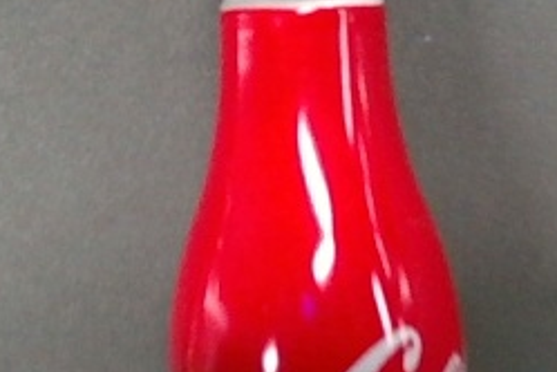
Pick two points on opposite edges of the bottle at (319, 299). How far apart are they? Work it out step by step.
Actual span: about 4.5 cm
Edge pixels: (175, 299), (455, 299)
Apparent span = 455 - 175 = 280 px
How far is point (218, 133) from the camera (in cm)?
13.9
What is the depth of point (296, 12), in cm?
13.0
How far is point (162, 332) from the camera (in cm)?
18.1
